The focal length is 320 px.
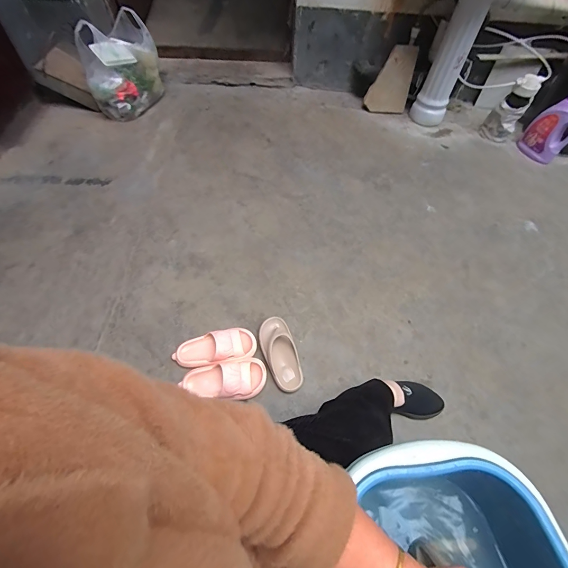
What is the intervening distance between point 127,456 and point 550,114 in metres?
2.204

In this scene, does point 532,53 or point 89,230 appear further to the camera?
point 532,53

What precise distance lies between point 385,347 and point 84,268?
1062 mm

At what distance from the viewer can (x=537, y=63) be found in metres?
1.808

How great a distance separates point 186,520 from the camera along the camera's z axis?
18.7 centimetres

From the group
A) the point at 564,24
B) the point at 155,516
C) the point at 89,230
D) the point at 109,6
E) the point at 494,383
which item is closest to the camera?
the point at 155,516

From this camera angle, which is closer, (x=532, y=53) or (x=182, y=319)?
(x=182, y=319)

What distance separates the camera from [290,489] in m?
0.294

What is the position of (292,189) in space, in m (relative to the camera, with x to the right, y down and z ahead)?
(0.039, -0.425, 1.423)

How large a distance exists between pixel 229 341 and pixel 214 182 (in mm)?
788

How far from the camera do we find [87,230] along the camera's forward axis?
116.2 cm

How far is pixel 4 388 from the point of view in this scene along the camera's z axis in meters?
0.134

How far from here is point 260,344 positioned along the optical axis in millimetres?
969

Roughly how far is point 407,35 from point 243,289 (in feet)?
5.481

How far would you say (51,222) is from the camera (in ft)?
3.783

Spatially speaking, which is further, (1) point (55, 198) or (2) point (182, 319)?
(1) point (55, 198)

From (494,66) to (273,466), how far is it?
2.419m

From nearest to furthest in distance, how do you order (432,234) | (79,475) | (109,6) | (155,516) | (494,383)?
(79,475)
(155,516)
(494,383)
(432,234)
(109,6)

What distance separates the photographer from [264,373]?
36.05 inches

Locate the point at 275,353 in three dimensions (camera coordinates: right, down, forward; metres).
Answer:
(-0.025, 0.208, 0.951)

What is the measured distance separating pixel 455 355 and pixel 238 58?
2.082 meters

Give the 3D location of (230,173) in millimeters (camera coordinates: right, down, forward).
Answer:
(-242, -502, 1445)

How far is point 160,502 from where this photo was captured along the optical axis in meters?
0.165
